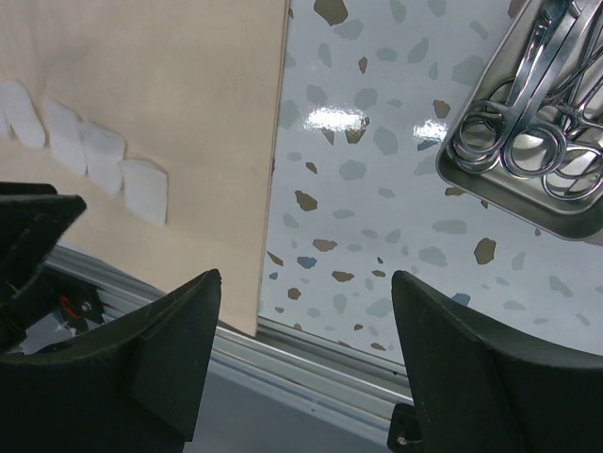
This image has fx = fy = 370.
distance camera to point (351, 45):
0.212 m.
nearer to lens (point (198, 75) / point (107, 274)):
Point (198, 75).
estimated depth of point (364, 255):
0.283 m.
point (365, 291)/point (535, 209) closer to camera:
Point (535, 209).
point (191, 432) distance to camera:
0.111 m.
